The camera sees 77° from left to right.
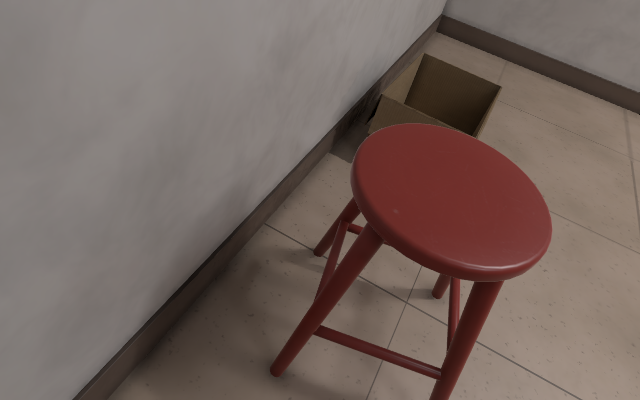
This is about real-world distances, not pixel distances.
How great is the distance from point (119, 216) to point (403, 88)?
1.072 meters

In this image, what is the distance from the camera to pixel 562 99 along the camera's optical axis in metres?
1.908

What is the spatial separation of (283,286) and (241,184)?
26.5cm

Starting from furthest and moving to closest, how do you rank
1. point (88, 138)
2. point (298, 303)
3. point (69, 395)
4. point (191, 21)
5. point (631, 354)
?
point (631, 354) → point (298, 303) → point (69, 395) → point (191, 21) → point (88, 138)

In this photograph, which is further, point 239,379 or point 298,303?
point 298,303

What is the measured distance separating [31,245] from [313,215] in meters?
0.737

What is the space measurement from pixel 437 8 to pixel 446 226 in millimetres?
1752

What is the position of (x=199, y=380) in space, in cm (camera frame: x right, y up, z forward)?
(-22.4, -33.5, 75.1)

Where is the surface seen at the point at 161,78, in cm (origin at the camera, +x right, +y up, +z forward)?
(-17.9, 13.7, 45.8)

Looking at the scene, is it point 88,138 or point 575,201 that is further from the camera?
point 575,201

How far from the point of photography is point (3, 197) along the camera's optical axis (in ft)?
1.151

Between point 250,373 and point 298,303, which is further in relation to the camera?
point 298,303

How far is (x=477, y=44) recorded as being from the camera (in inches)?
83.30

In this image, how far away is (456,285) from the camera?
780 millimetres

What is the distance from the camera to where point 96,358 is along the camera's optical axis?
0.621 metres

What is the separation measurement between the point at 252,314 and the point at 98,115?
22.40 inches

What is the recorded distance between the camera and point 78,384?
2.001 feet

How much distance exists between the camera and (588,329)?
3.321 feet

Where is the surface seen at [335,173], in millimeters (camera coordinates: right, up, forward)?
(47, 80, 1224)

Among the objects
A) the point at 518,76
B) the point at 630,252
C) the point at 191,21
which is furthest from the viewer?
the point at 518,76

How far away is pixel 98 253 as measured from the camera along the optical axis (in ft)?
1.656

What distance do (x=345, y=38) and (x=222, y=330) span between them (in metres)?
0.708

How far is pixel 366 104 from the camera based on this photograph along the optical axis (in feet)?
4.810
